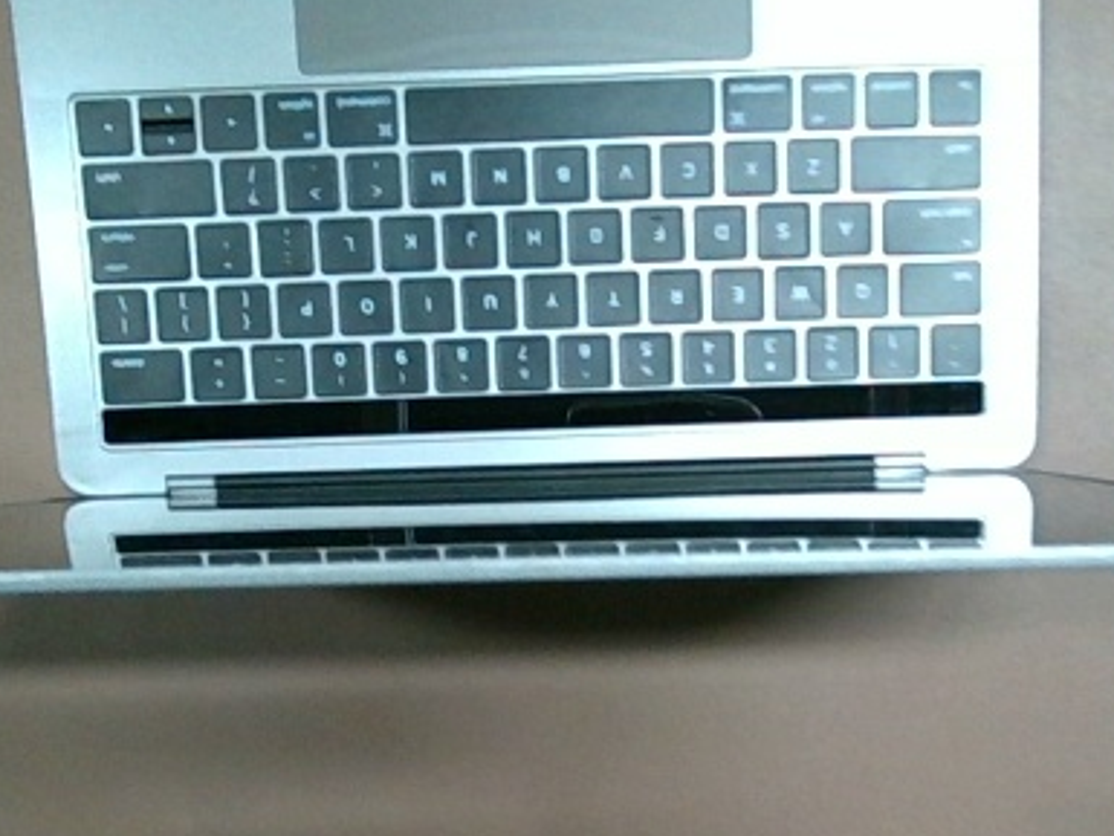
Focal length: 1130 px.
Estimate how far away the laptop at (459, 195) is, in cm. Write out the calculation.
Physical size ≈ 30.2 cm
Edge pixels: (33, 195), (1037, 195)
Size in the image = 1037 - 33 = 1004 px
Depth = focal length · physical size / size in the image = 1130 · 30.2 / 1004 = 34.0 cm
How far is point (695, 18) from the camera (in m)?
0.328
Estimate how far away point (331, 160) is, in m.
0.333
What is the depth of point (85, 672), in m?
0.360
